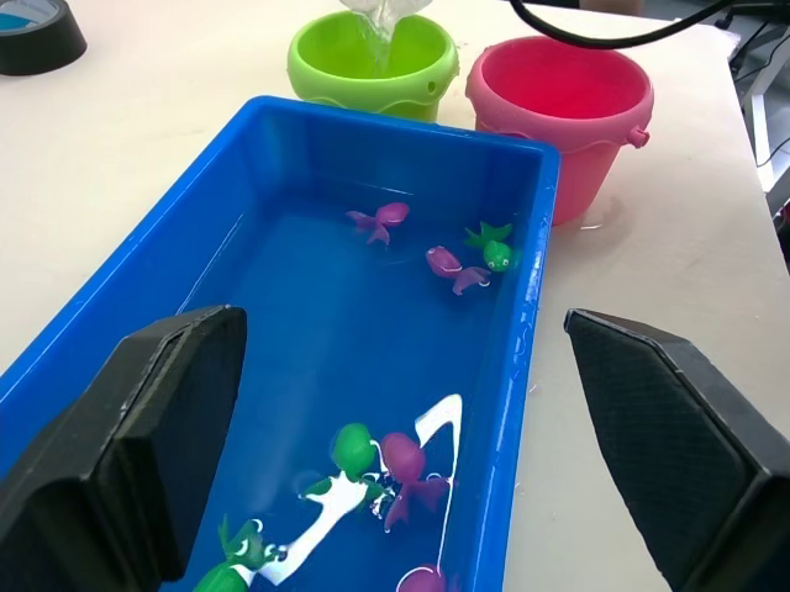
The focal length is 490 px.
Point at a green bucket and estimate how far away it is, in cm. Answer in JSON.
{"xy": [410, 77], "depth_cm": 29.2}
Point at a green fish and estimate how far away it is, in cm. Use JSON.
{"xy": [498, 255], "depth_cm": 27.1}
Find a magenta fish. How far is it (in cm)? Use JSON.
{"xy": [390, 215], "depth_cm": 31.3}
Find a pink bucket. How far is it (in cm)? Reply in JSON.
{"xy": [577, 99], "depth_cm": 33.5}
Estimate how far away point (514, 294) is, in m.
0.213
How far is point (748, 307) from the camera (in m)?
0.296
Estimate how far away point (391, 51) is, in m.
0.356
